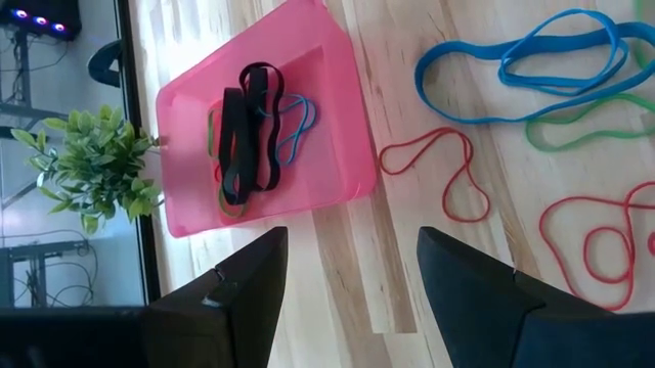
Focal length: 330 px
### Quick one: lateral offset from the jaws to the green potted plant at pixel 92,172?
Something like 11.4 inches to the left.

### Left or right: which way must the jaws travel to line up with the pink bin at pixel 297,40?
Left, no doubt.

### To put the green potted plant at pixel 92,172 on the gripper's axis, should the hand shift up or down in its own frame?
It's down.

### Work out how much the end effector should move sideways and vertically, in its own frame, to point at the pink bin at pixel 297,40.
Move the gripper 1.8 inches to the left and 3.2 inches up.

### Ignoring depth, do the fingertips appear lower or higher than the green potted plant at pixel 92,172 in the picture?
The fingertips are lower in the picture.

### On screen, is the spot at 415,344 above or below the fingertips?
In the image, the spot at 415,344 is below the fingertips.

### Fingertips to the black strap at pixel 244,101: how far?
12.2 inches from the fingertips.

